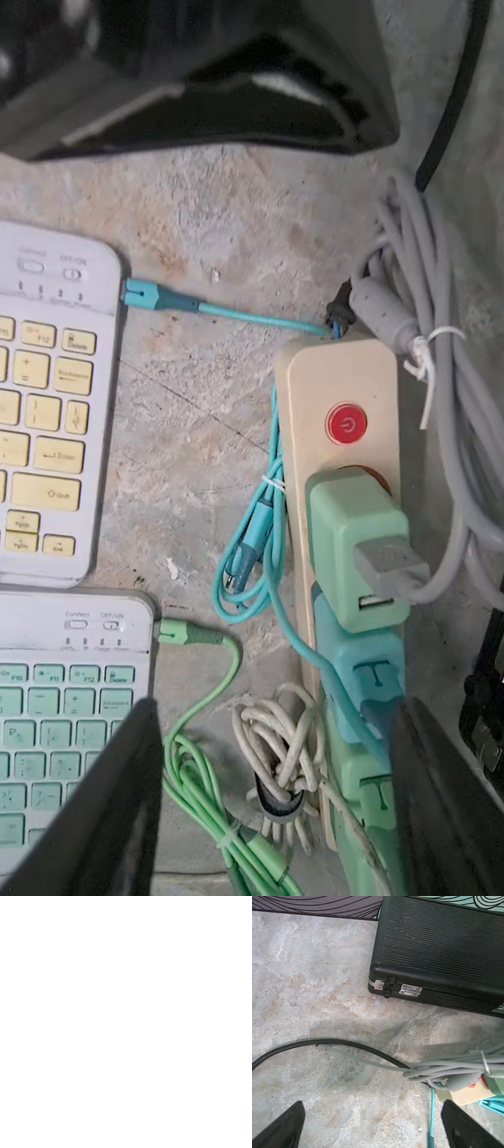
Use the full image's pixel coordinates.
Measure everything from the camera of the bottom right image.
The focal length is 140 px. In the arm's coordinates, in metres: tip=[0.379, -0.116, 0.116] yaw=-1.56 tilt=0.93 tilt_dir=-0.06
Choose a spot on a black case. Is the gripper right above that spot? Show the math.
Black case: pixel (458, 952)
Where the gripper would land: (367, 1101)
Gap right in the picture ≈ 0.143 m
Gap up in the picture ≈ 0.202 m
Picture right, in the arm's axes = (cos(yaw), sin(yaw)) = (cos(-1.56), sin(-1.56)) = (0.011, -1.000)
Picture up, in the arm's axes = (-sin(yaw), cos(yaw)) = (1.000, 0.011)
Move = gap right * picture right + gap up * picture up = 0.143 * (0.011, -1.000) + 0.202 * (1.000, 0.011) = (0.204, -0.141) m
New position = tip + move = (0.379, -0.116) + (0.204, -0.141) = (0.583, -0.257) m
Distance to move = sqrt(0.204^2 + (-0.141)^2) = 0.248 m
Lined up (within 0.02 m)? 0.248 >= 0.02, so no
